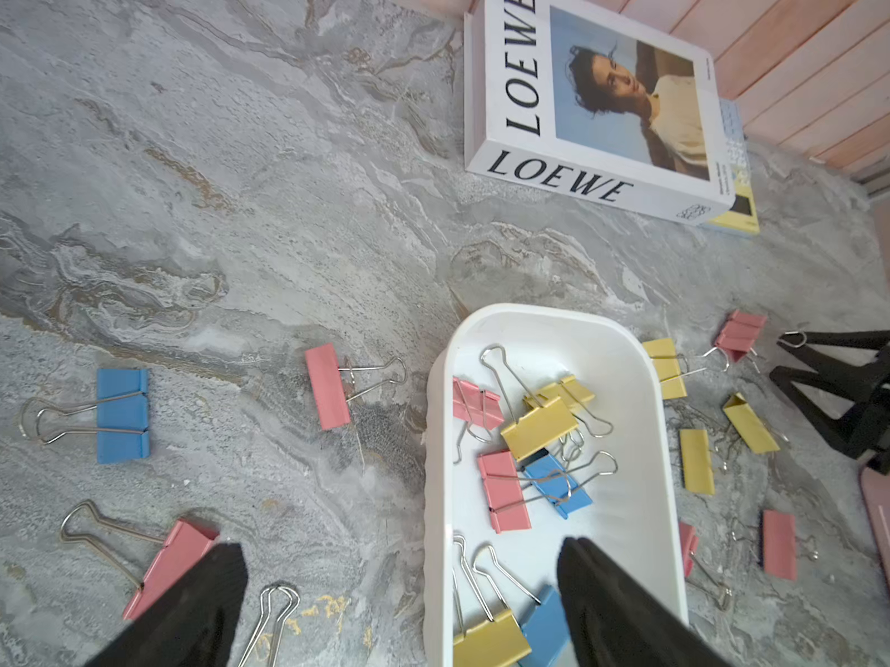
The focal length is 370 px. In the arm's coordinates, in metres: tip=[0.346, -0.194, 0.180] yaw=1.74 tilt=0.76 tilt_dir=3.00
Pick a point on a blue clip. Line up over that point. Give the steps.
Blue clip: at (546, 633)
Spot straight below the gripper: (332, 483)
Gap right in the image ≈ 0.146 m
Gap up in the image ≈ -0.093 m
Image right, in the arm's axes = (cos(yaw), sin(yaw)) = (cos(1.74), sin(1.74)) = (-0.168, 0.986)
Image up, in the arm's axes = (-sin(yaw), cos(yaw)) = (-0.986, -0.168)
Move = gap right × image right + gap up × image up = 0.146 × (-0.168, 0.986) + (-0.093) × (-0.986, -0.168) = (0.067, 0.160) m
New position = tip + move = (0.346, -0.194) + (0.067, 0.160) = (0.413, -0.034) m
Length of the move = √(0.067² + 0.160²) = 0.173 m
Lined up already (within 0.02 m)? 0.173 ≥ 0.02, so no
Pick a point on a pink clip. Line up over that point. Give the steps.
Pink clip: at (494, 464)
Spot straight below the gripper: (332, 483)
Gap right in the image ≈ 0.114 m
Gap up in the image ≈ 0.010 m
Image right, in the arm's axes = (cos(yaw), sin(yaw)) = (cos(1.74), sin(1.74)) = (-0.168, 0.986)
Image up, in the arm's axes = (-sin(yaw), cos(yaw)) = (-0.986, -0.168)
Move = gap right × image right + gap up × image up = 0.114 × (-0.168, 0.986) + 0.010 × (-0.986, -0.168) = (-0.029, 0.111) m
New position = tip + move = (0.346, -0.194) + (-0.029, 0.111) = (0.317, -0.083) m
Length of the move = √((-0.029)² + 0.111²) = 0.115 m
Lined up already (within 0.02 m)? 0.115 ≥ 0.02, so no
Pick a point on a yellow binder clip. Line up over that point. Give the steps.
Yellow binder clip: at (546, 422)
Spot straight below the gripper: (332, 483)
Gap right in the image ≈ 0.150 m
Gap up in the image ≈ 0.037 m
Image right, in the arm's axes = (cos(yaw), sin(yaw)) = (cos(1.74), sin(1.74)) = (-0.168, 0.986)
Image up, in the arm's axes = (-sin(yaw), cos(yaw)) = (-0.986, -0.168)
Move = gap right × image right + gap up × image up = 0.150 × (-0.168, 0.986) + 0.037 × (-0.986, -0.168) = (-0.062, 0.142) m
New position = tip + move = (0.346, -0.194) + (-0.062, 0.142) = (0.284, -0.052) m
Length of the move = √((-0.062)² + 0.142²) = 0.155 m
Lined up already (within 0.02 m)? 0.155 ≥ 0.02, so no
